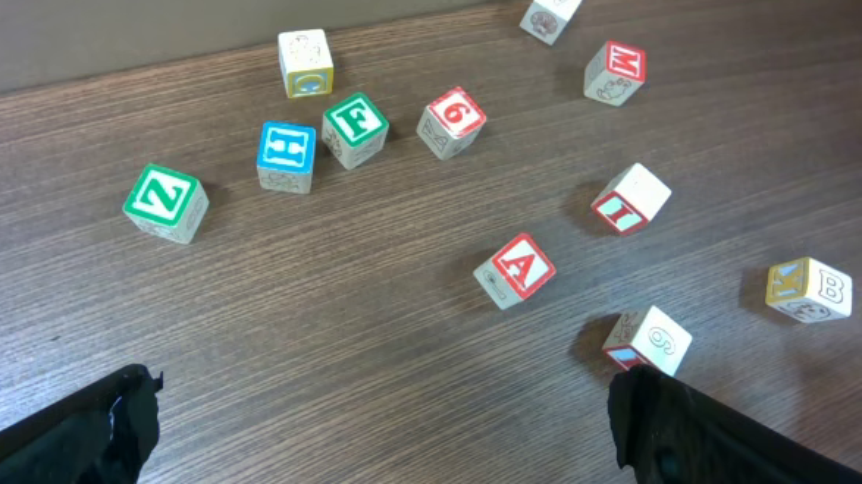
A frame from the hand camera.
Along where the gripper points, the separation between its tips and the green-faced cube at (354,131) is 20.9 cm.
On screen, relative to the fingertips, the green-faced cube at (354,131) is higher.
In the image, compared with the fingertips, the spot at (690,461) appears lower.
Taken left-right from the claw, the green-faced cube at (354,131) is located 2.3 cm to the left.
